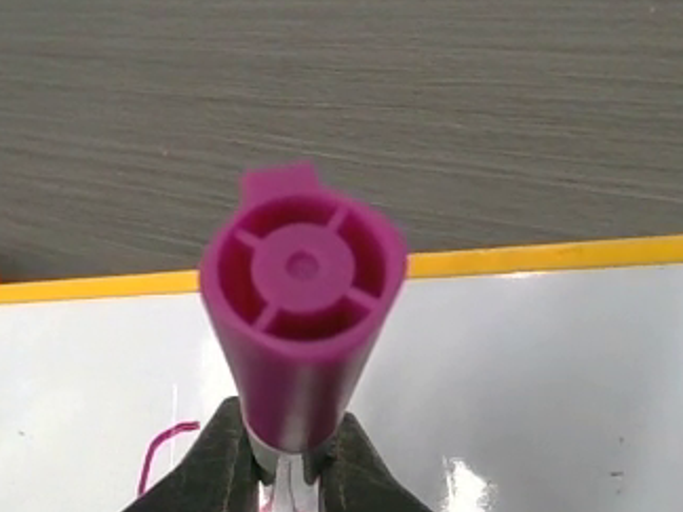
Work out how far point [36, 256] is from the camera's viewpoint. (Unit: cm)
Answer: 49 centimetres
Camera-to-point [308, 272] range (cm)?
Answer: 6 centimetres
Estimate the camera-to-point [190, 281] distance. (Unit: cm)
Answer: 21 centimetres
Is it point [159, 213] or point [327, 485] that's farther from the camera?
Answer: point [159, 213]
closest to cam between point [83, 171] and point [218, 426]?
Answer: point [218, 426]
